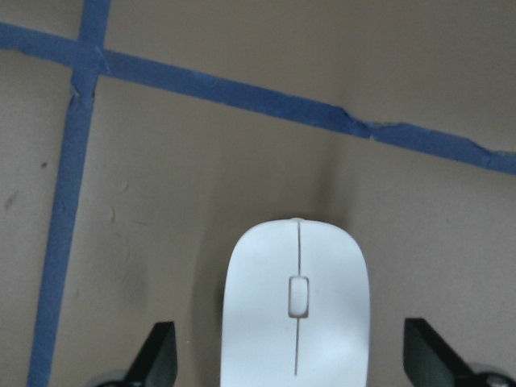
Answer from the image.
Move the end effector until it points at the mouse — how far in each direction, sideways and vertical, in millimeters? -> right: 1 mm, up: 17 mm
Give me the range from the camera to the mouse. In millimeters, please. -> 137 mm
